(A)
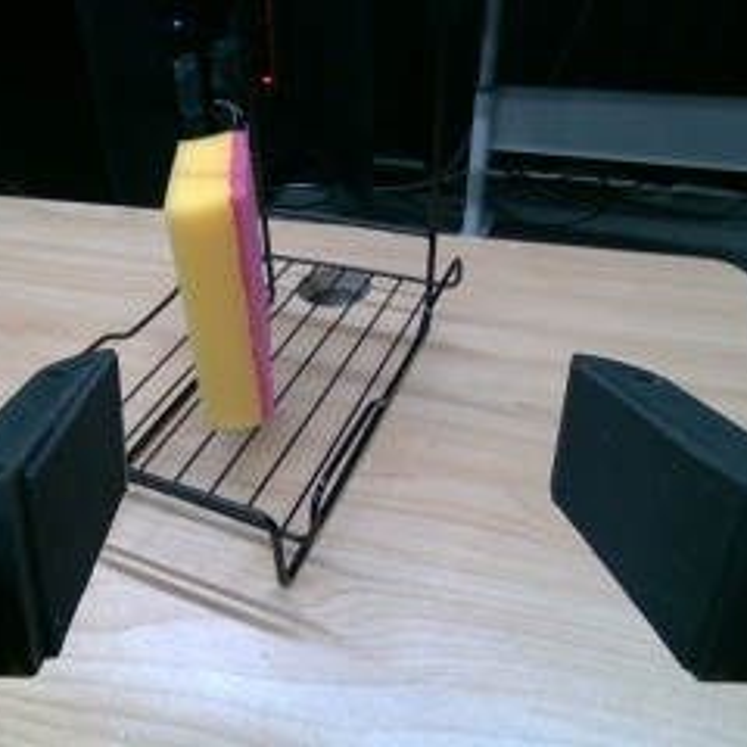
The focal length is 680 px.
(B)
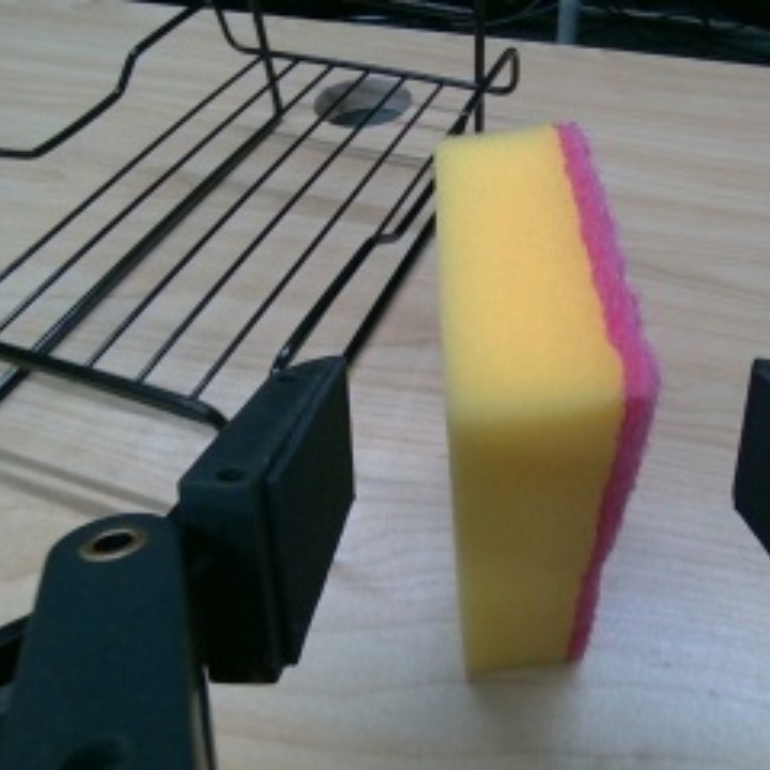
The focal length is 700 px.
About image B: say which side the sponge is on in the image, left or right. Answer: right
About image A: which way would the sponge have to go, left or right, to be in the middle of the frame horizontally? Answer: right
